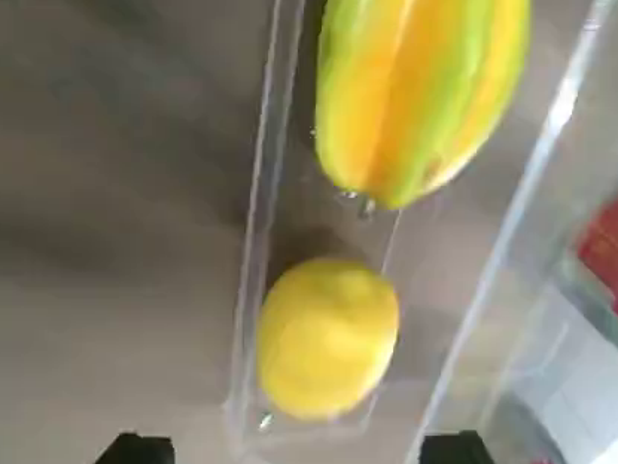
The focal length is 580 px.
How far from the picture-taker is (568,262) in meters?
0.200

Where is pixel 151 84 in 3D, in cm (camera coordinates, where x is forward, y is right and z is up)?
(21.8, -5.8, 5.4)

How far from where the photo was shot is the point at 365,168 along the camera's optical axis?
207mm

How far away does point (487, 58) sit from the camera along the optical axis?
177mm

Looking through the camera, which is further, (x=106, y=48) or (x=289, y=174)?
(x=289, y=174)

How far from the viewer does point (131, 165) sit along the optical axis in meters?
0.234

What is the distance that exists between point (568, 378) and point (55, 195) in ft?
1.183

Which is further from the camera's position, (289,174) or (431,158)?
(289,174)

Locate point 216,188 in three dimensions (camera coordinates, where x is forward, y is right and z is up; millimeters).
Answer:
(249, -39, 18)

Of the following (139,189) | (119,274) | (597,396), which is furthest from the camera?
(597,396)

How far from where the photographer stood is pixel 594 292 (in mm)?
188

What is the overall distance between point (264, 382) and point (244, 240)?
0.068 meters

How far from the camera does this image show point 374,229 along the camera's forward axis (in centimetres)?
28.3

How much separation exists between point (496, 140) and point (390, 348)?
11.1 cm

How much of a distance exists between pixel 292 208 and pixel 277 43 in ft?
0.243

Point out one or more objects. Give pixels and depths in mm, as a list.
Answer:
- yellow fruit (326,335): 245 mm
- larger yellow-green fruit (422,46): 176 mm

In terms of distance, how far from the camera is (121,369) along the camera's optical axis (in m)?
0.291

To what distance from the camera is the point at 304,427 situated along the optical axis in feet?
1.175
